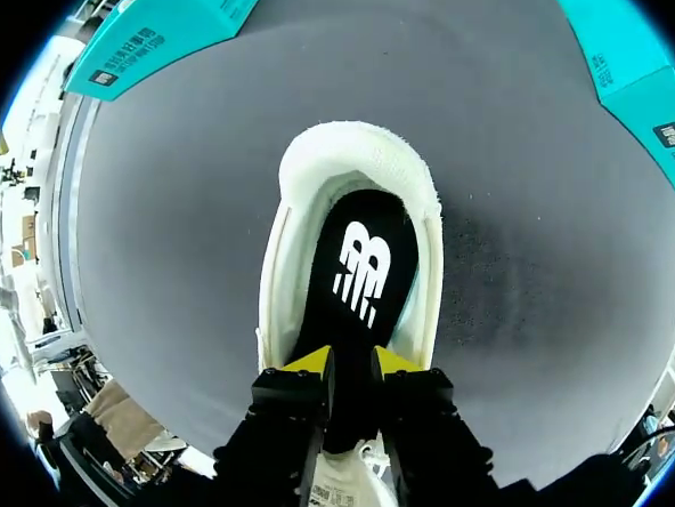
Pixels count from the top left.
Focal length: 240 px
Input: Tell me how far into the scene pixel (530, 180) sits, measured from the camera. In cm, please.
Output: Around 13.8 centimetres.
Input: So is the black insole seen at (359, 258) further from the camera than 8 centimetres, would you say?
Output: yep
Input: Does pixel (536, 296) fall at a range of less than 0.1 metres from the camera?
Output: nope
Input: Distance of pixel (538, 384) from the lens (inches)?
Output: I'd say 6.1 inches.
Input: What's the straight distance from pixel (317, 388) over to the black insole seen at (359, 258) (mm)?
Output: About 76 millimetres.
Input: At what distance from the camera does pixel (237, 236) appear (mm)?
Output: Around 194 millimetres.
